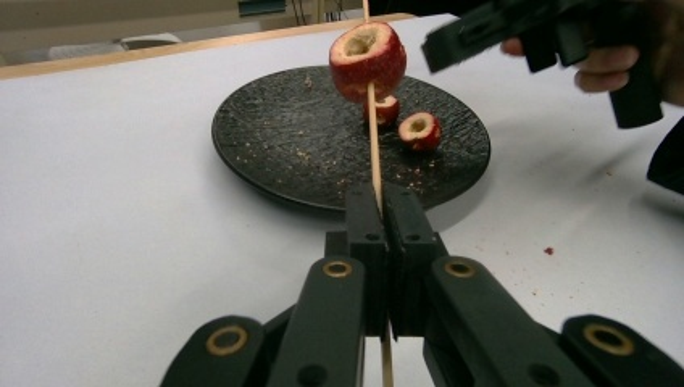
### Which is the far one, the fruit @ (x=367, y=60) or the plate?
plate

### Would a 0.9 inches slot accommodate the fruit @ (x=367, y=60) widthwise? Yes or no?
no

